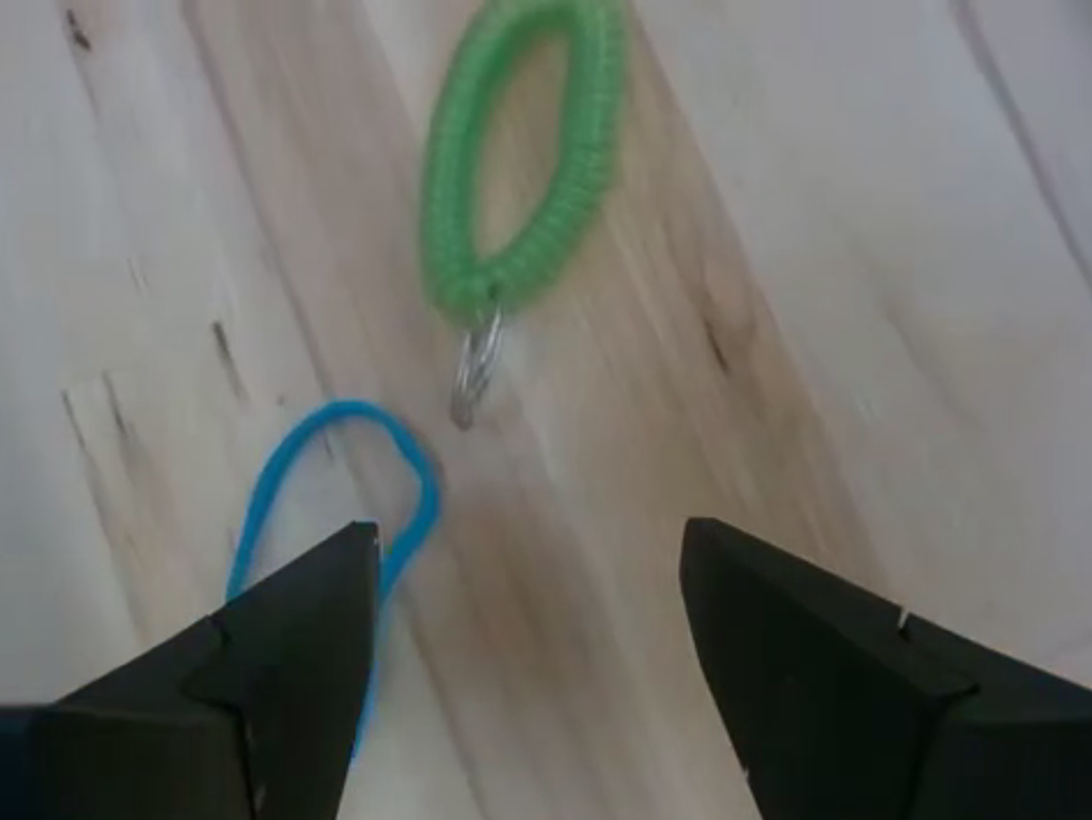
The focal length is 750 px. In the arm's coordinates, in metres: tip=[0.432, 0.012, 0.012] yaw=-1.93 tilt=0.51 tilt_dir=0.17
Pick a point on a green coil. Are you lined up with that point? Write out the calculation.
Green coil: at (479, 285)
Going straight down, the gripper lands at: (562, 544)
Offset right in the picture ≈ -0.014 m
Offset up in the picture ≈ 0.045 m
Picture right, in the arm's axes = (cos(yaw), sin(yaw)) = (cos(-1.93), sin(-1.93)) = (-0.352, -0.936)
Picture up, in the arm's axes = (-sin(yaw), cos(yaw)) = (0.936, -0.352)
Move = offset right × picture right + offset up × picture up = -0.014 × (-0.352, -0.936) + 0.045 × (0.936, -0.352) = (0.047, -0.003) m
Target = tip + move = (0.432, 0.012) + (0.047, -0.003) = (0.479, 0.009) m
Distance to move = √(0.047² + (-0.003)²) = 0.047 m
Lined up (within 0.02 m)? 0.047 ≥ 0.02, so no
